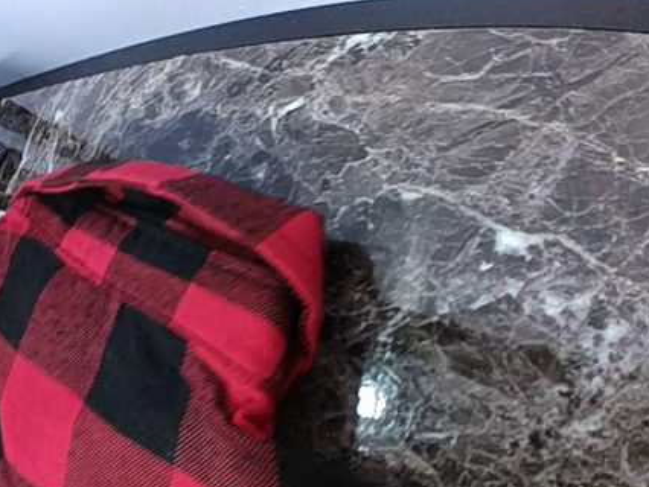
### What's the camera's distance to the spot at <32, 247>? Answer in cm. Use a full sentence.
The estimated depth of the spot at <32, 247> from the camera is 18.3 centimeters.

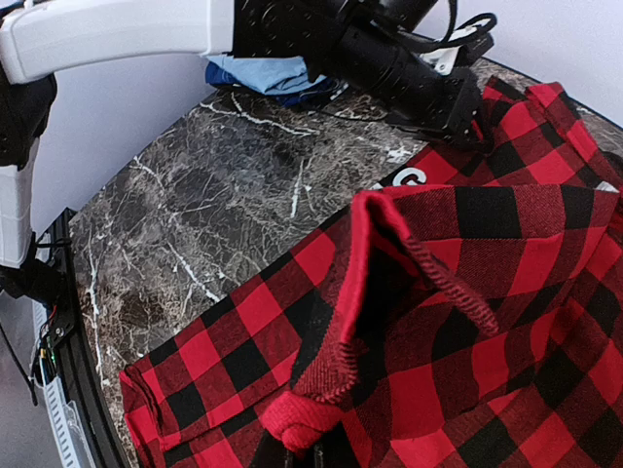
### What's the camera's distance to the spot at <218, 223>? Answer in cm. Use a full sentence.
The estimated depth of the spot at <218, 223> from the camera is 40.1 centimeters.

